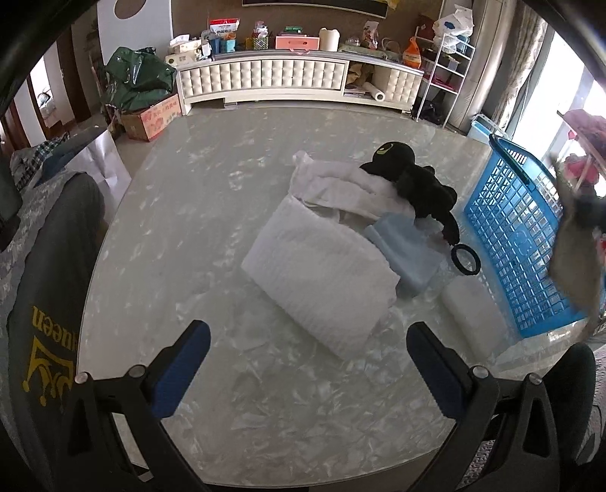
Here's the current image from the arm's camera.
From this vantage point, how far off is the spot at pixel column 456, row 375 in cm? 6.1 centimeters
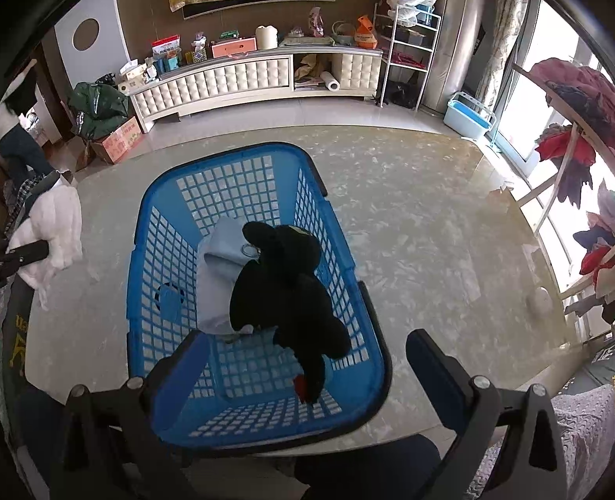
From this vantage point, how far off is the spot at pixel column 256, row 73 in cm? 119.4 centimeters
